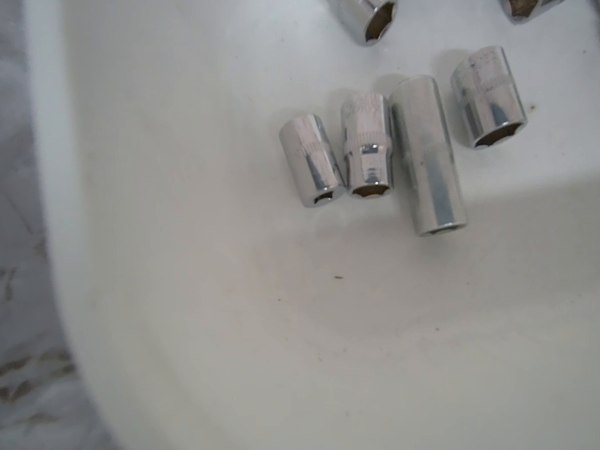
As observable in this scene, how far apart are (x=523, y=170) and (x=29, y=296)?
180 mm

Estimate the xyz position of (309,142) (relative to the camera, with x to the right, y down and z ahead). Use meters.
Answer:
(0.004, -0.026, 0.099)

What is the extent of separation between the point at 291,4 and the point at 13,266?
135mm

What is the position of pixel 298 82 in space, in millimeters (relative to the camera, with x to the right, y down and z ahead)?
(0, -49, 110)

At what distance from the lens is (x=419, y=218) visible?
0.091 m

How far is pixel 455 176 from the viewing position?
8.8cm

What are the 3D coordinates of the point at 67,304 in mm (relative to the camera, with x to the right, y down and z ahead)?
(-75, 25, 103)

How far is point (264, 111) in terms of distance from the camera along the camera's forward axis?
109 mm

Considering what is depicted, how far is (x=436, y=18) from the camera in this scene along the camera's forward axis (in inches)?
4.26

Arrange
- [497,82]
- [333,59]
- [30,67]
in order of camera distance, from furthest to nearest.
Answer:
1. [30,67]
2. [333,59]
3. [497,82]

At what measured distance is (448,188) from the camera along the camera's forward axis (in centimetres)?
8.7

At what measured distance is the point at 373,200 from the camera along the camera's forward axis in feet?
0.327

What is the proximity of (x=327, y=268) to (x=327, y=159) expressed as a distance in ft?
0.112

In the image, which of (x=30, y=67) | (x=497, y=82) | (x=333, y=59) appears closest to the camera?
(x=497, y=82)

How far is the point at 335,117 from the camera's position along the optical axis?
10.6 cm

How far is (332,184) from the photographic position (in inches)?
3.78

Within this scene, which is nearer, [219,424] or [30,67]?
[219,424]

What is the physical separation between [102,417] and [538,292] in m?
0.151

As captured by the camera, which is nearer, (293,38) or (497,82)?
(497,82)

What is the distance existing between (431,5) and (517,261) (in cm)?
9.4

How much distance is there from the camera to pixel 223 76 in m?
0.113

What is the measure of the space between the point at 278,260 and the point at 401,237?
43 mm
